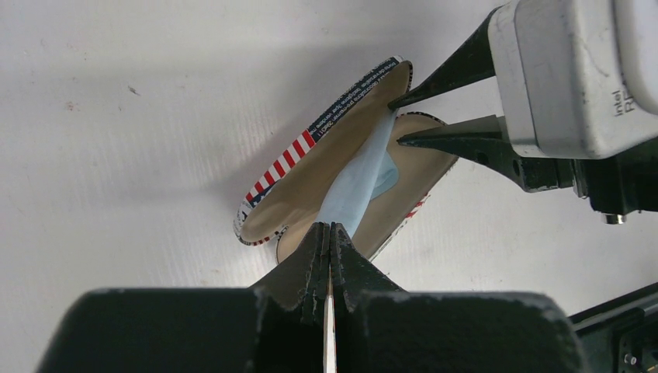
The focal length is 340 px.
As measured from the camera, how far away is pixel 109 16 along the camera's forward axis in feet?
0.620

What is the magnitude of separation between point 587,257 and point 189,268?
1.370 feet

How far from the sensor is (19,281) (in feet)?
0.629

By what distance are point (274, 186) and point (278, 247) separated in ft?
0.211

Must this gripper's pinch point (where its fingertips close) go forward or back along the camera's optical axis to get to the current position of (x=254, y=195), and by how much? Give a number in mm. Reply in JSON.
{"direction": "forward", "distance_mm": 38}

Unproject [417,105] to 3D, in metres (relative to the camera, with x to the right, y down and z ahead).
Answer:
(0.063, -0.074, 0.272)

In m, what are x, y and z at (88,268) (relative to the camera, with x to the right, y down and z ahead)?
(-0.156, 0.045, 0.204)

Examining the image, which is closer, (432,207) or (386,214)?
(386,214)

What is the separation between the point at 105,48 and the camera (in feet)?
0.625

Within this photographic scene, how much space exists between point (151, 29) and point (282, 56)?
0.264ft

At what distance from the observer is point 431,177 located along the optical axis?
23.6cm

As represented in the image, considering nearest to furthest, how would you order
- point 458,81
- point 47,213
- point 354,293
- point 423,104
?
1. point 354,293
2. point 458,81
3. point 47,213
4. point 423,104

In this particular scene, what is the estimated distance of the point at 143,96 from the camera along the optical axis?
20.1 centimetres

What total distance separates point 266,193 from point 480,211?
21.6 cm

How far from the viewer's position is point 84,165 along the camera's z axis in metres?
0.195

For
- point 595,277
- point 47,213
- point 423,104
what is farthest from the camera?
point 595,277

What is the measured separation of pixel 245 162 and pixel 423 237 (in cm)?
16.4

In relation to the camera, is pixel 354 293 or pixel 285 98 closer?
pixel 354 293

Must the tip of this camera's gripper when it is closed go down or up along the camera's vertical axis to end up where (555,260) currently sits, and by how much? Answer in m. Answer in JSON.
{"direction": "down", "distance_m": 0.052}

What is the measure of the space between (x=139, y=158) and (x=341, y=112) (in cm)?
12.9

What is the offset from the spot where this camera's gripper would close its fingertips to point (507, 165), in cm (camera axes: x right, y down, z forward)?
(8.1, -3.3, 0.8)

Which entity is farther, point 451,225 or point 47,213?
point 451,225

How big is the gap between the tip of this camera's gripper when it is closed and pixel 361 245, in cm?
8.0

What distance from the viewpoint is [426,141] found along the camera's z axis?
21.4 centimetres

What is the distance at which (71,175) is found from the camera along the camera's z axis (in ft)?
0.635

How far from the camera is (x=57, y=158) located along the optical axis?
0.622 ft

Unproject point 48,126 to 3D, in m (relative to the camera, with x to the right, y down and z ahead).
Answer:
(-0.167, -0.040, 0.186)
